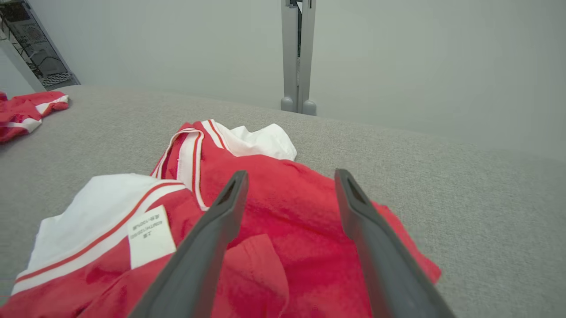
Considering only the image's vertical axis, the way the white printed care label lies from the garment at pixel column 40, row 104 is down.
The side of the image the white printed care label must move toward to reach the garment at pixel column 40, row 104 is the left.
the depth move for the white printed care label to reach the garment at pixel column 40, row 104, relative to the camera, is farther
